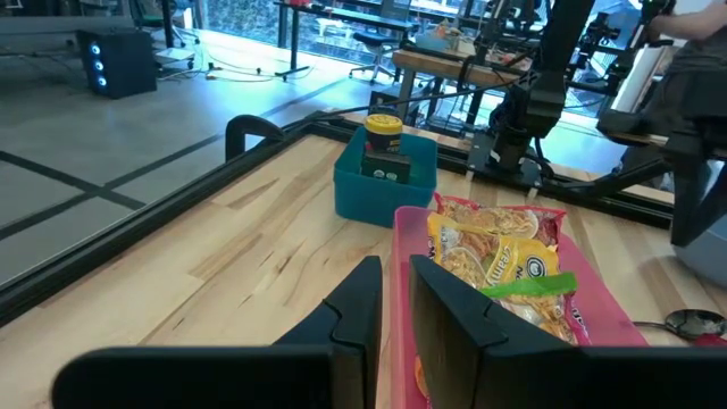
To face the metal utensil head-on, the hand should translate 12.9 inches to the right and 7.2 inches down.
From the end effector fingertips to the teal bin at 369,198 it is 13.4 inches.
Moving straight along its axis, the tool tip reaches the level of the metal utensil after 8.4 inches.
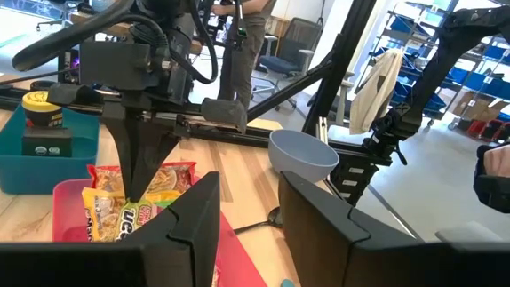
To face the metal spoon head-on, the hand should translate 2.5 inches to the right and 9.3 inches down.
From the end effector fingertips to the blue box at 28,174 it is 15.1 inches.
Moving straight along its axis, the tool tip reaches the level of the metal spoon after 11.5 inches.
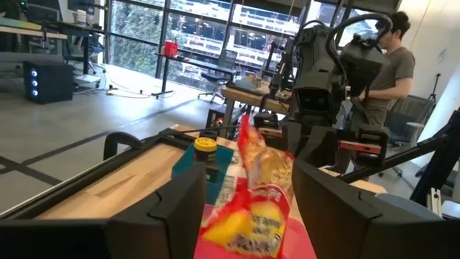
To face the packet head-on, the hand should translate 0.0 inches to the left and 2.6 inches down.
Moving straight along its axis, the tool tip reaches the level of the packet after 1.5 inches.
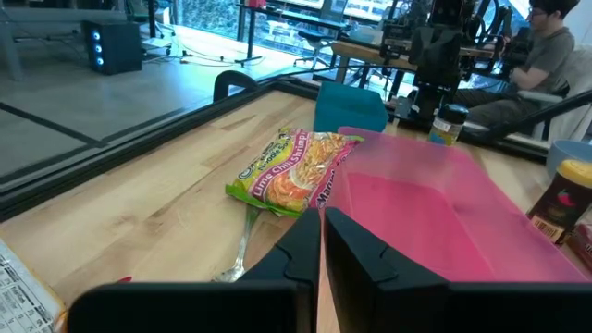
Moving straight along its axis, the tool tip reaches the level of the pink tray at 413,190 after 12.2 inches.
